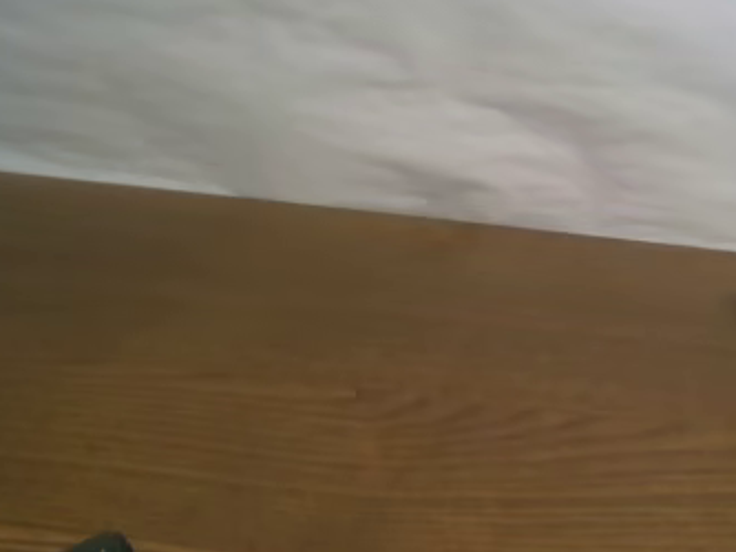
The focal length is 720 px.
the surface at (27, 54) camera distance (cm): 65.9
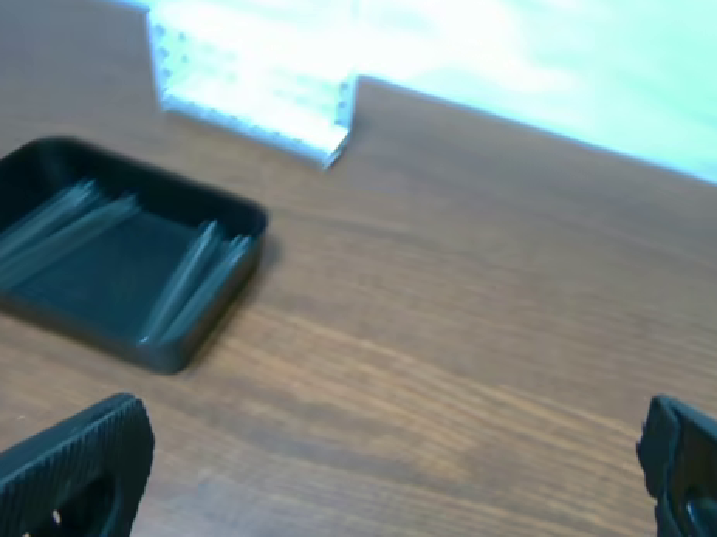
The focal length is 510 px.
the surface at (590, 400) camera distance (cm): 33.9
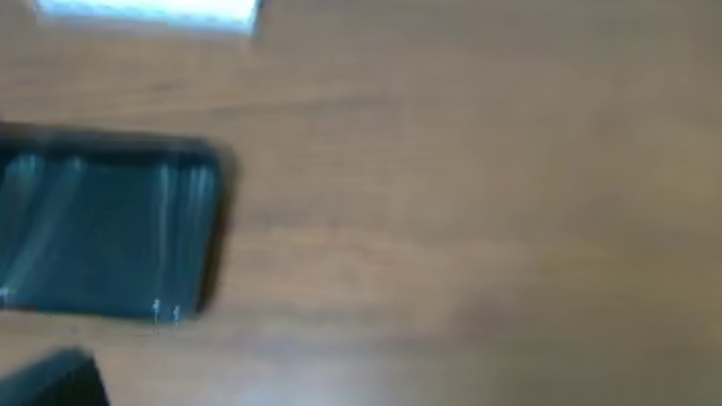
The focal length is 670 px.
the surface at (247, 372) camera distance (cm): 46.0
